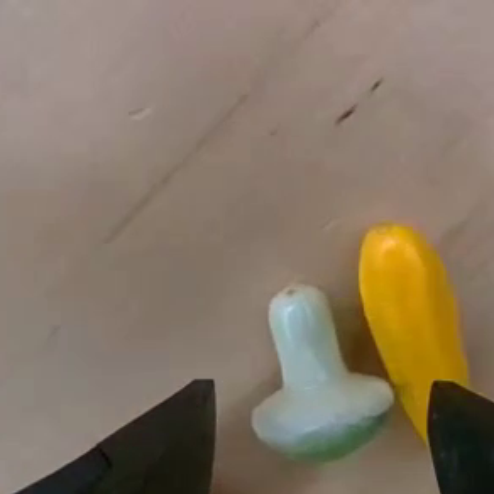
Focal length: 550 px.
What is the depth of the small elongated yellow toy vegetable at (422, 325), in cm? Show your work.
True size ≈ 1.8 cm
Endpoints: (376, 341), (458, 314)
Apparent size = √((458 − 376)² + (341 − 314)²) = 86 px
Distance = focal length × true size ÷ apparent size = 550 × 1.8 ÷ 86 = 11.5 cm
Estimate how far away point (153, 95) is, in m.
0.102
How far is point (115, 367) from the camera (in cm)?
12.4
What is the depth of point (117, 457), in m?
0.071
